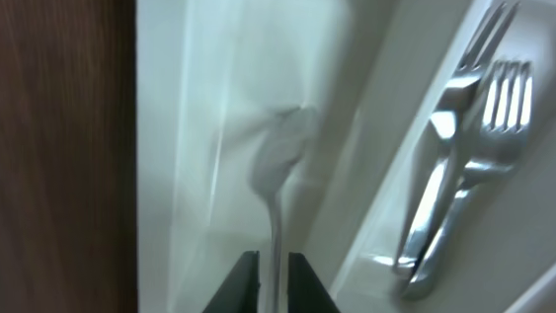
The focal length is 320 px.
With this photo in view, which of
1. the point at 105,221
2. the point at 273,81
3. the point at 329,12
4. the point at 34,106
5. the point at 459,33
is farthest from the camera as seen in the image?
the point at 105,221

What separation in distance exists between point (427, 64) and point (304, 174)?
101 millimetres

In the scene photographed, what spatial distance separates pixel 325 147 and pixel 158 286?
141mm

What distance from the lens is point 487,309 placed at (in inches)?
7.95

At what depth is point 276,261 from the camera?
0.25 m

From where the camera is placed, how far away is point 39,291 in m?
0.31

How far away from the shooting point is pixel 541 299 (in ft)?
0.82

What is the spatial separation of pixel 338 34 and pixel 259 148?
8.2cm

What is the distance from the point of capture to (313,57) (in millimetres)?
167

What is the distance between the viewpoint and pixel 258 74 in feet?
0.58

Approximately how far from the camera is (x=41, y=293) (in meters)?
0.31

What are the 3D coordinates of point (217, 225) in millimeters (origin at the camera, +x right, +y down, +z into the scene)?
(-46, 52, 242)

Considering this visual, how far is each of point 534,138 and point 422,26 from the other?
0.10 metres

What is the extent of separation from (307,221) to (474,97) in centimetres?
12.6

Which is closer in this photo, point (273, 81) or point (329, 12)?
point (329, 12)

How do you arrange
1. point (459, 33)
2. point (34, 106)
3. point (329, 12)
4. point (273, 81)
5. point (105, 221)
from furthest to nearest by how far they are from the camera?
point (105, 221)
point (34, 106)
point (273, 81)
point (329, 12)
point (459, 33)

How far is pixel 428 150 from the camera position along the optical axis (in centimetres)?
19.0

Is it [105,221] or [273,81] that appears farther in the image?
[105,221]

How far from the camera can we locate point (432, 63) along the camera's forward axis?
125 millimetres

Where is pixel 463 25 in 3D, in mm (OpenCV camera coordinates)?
(65, -46, 112)

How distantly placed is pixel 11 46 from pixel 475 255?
0.31 metres

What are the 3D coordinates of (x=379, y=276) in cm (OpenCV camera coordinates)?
(7.9, 9.4, 25.3)
